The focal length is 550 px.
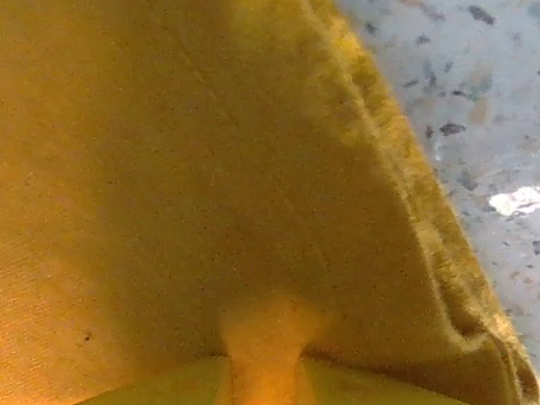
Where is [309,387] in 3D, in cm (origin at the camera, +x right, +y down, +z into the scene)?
(0.6, 2.7, 8.0)

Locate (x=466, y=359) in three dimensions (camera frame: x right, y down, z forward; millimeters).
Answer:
(29, 23, 82)

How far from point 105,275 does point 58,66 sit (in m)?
0.03

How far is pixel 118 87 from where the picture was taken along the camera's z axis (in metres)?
0.07

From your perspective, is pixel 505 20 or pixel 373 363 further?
pixel 373 363

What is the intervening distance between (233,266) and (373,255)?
20mm

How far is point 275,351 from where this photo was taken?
0.09 meters

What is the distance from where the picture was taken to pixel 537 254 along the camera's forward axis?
80 mm

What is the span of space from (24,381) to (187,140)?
55mm

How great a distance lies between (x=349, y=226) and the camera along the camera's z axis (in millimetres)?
76

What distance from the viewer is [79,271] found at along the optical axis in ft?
0.27

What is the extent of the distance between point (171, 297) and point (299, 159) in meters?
0.03

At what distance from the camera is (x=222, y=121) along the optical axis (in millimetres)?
71

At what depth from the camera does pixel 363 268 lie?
0.08 metres

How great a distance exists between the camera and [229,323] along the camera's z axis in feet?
0.28

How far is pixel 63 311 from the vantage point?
0.09 metres

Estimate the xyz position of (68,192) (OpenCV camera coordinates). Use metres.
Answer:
(-0.029, -0.001, 0.077)
